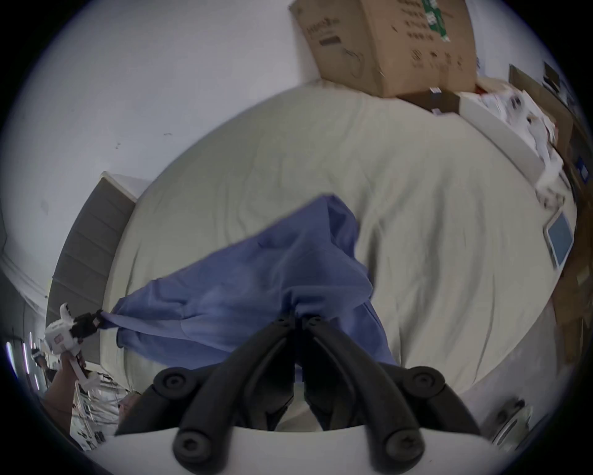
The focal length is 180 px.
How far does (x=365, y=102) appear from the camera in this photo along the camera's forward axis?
371 mm

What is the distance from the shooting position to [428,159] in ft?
0.71

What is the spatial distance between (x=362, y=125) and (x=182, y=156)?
36.85 inches

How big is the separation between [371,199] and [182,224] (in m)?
0.41

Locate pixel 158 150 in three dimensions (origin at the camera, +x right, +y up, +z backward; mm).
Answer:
(-866, 547, -789)

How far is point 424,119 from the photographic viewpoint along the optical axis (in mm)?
265

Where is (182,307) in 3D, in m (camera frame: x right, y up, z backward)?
(-0.188, -0.116, -0.237)

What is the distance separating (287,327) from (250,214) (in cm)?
23.4

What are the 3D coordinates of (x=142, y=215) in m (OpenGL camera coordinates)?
(-0.728, 0.108, -0.619)

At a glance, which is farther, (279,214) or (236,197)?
(236,197)

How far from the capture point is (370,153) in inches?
10.38

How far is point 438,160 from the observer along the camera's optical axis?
20.8cm

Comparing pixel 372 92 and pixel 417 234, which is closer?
pixel 417 234

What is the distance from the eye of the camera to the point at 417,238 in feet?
0.57

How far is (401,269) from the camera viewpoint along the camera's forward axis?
0.17 metres

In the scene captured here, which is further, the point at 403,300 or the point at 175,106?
the point at 175,106

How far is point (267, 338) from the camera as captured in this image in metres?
0.07

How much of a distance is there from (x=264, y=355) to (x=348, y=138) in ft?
1.20

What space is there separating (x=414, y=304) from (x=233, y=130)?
31.16 inches

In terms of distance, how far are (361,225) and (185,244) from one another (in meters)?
0.34

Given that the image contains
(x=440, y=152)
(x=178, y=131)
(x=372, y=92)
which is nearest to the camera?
(x=440, y=152)

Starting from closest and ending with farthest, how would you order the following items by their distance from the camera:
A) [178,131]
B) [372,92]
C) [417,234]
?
[417,234] < [372,92] < [178,131]

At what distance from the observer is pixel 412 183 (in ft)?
0.68
